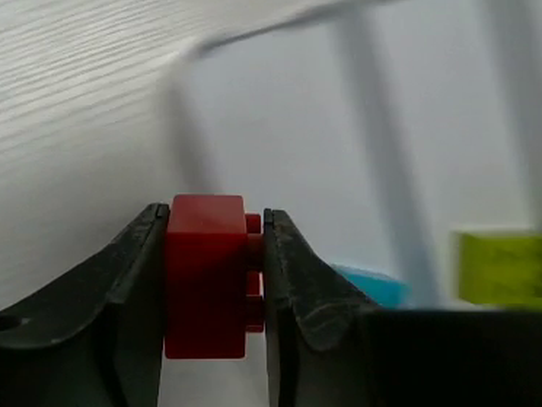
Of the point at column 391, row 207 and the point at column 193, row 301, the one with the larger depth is the point at column 391, row 207.
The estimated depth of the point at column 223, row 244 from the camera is 12.5 cm.
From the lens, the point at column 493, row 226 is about 30.1 cm away.
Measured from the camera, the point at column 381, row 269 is 27.8 cm away.
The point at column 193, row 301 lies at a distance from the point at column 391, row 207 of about 16.7 cm.
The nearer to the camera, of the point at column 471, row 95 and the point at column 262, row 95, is the point at column 262, row 95.
